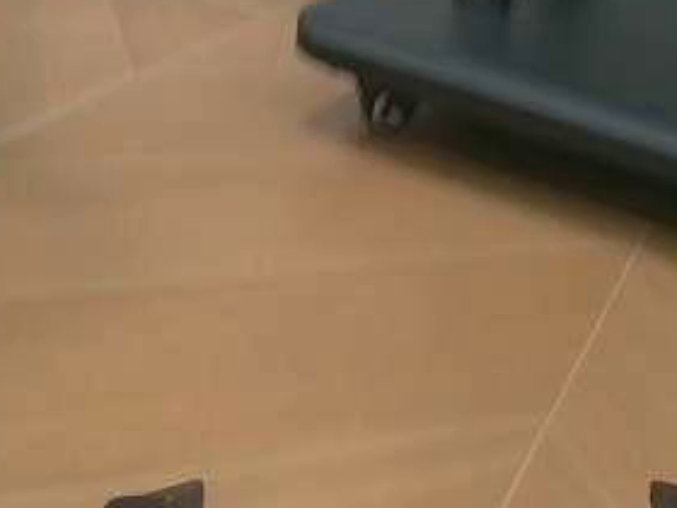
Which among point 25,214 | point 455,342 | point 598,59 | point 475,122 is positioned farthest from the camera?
point 475,122

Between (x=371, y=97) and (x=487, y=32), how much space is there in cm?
9.3

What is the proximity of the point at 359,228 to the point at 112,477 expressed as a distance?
24.2 cm

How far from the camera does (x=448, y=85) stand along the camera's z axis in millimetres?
592

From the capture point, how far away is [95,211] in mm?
566

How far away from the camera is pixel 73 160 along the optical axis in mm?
615

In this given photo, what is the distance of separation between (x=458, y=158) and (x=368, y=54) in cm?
10.7

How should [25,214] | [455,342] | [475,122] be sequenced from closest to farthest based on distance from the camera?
[455,342]
[25,214]
[475,122]

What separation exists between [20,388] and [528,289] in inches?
10.96

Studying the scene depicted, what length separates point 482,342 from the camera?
19.40 inches

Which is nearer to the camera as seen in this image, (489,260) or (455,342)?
(455,342)

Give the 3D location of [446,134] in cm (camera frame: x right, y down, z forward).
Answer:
(8.1, -8.8, 70.2)

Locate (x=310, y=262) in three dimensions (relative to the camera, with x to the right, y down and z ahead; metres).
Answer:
(-0.015, 0.005, 0.543)

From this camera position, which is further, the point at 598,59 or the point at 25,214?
the point at 598,59

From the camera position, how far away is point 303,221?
579 millimetres

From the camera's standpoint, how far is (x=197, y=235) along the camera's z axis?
1.816ft

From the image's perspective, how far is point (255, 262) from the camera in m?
0.54

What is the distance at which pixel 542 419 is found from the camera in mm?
446

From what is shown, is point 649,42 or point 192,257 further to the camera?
point 649,42

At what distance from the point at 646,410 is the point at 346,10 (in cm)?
34.3

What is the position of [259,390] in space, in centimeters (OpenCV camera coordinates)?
(-3.6, 6.5, 44.4)

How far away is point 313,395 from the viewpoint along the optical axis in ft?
1.46

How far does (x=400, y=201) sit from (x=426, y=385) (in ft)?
0.59
